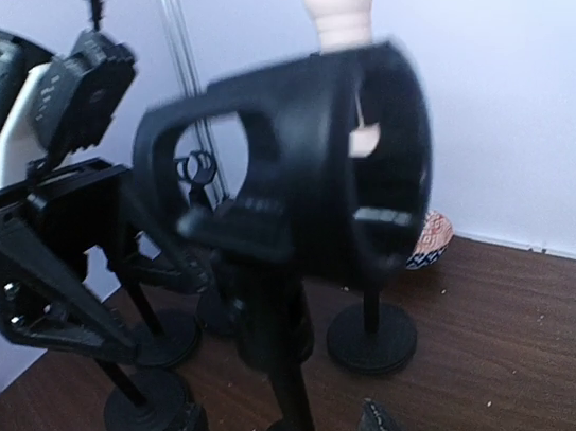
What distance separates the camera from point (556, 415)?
26.2 cm

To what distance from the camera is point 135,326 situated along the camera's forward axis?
47.3 centimetres

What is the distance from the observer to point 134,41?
23.32 inches

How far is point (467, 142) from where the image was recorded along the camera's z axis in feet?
1.638

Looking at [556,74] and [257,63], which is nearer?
[556,74]

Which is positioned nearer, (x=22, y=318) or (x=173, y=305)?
(x=22, y=318)

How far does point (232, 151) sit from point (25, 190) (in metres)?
0.633

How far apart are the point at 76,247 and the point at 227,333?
299 mm

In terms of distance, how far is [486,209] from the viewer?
1.747 ft

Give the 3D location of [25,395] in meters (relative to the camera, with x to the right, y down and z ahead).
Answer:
(-0.382, 0.262, 0.381)

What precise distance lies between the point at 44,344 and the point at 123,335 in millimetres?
47

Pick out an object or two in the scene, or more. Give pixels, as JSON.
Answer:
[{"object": "patterned bowl", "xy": [428, 241]}]

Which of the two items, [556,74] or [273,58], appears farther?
[273,58]

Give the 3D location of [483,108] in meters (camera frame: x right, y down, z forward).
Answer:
(0.286, -0.158, 0.459)

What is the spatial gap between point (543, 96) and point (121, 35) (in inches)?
27.85

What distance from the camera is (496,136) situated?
0.467 meters

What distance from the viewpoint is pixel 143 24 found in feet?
1.971

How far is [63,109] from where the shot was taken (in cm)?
11.8
